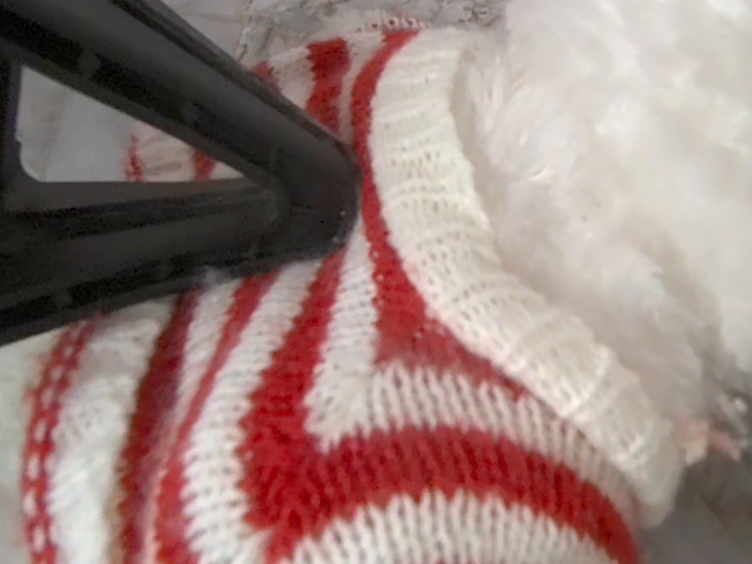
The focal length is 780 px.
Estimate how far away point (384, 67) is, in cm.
14.9
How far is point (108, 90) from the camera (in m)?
0.110
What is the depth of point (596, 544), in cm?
9.7
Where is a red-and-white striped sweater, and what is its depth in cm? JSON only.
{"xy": [350, 465], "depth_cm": 9.6}
